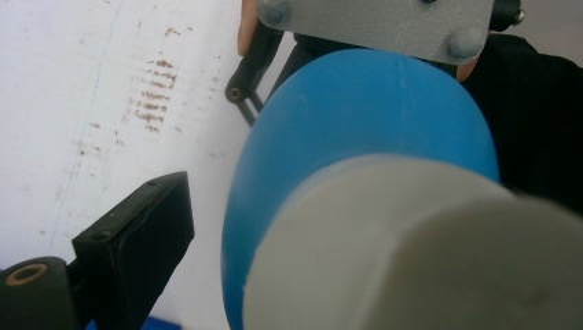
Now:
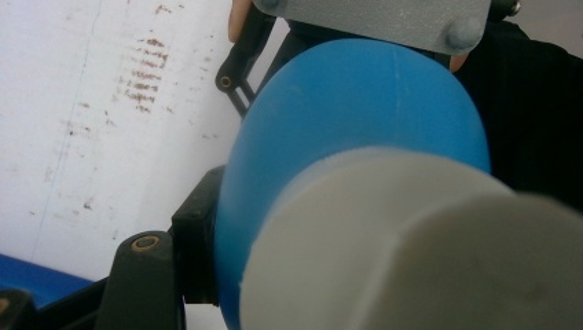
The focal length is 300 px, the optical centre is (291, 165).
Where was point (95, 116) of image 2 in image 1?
[105, 136]
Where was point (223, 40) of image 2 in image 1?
[231, 59]
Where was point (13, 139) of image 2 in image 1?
[26, 159]
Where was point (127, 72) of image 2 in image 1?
[137, 92]
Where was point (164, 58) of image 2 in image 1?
[173, 79]
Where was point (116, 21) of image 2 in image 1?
[127, 44]
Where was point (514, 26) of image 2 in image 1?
[522, 40]
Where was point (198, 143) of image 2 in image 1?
[206, 162]
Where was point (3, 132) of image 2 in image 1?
[17, 153]
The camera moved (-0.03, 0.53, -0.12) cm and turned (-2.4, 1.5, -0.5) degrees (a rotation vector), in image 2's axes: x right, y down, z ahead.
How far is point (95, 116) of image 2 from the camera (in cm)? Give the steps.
In image 1: (105, 136)
Lens distortion: small
With the camera's turn undone = (105, 136) rotated by (2.4, -1.5, 0.5) degrees = (93, 121)
Parallax in y = 121 − 116 = 5 px, too small to triangulate
Depth ≈ 30.1 cm
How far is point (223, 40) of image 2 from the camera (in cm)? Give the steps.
In image 1: (231, 59)
Lens distortion: small
With the camera's turn undone = (231, 59) rotated by (2.4, -1.5, 0.5) degrees = (223, 43)
Parallax in y = 43 − 40 = 3 px, too small to triangulate
Depth ≈ 29.5 cm
